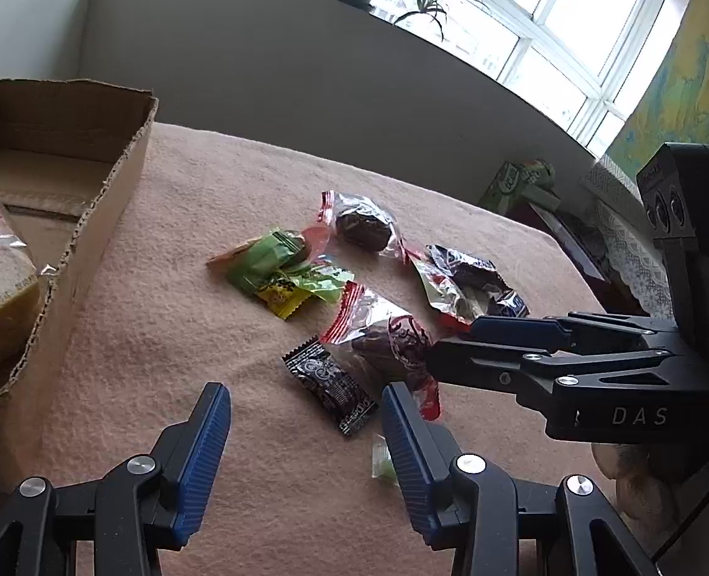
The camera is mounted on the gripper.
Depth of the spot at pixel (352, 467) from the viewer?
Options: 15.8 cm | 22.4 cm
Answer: 15.8 cm
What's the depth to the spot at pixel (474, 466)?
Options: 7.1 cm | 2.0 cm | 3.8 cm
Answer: 7.1 cm
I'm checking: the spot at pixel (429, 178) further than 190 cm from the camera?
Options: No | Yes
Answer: No
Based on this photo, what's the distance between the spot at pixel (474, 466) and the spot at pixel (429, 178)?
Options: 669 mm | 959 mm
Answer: 959 mm
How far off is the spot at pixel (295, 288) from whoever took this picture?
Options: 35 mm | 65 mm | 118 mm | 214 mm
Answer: 214 mm
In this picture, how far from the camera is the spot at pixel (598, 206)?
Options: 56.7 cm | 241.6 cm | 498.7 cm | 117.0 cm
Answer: 117.0 cm
